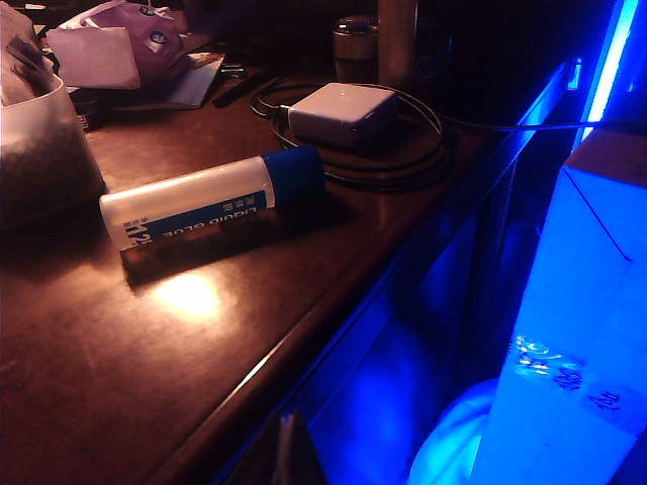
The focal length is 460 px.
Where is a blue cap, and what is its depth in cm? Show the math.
Location: (295, 169)
Edge pixels: (271, 179), (321, 164)
Apparent size = √((321 − 271)² + (179 − 164)²) = 52 px
Physical size ≈ 3.9 cm
Depth = focal length × physical size ÷ apparent size = 460 × 3.9 ÷ 52 = 34.5 cm
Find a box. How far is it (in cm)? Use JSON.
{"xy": [567, 418], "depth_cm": 40.2}
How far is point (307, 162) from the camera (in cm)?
32.9
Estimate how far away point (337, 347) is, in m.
0.257
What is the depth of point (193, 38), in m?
0.642
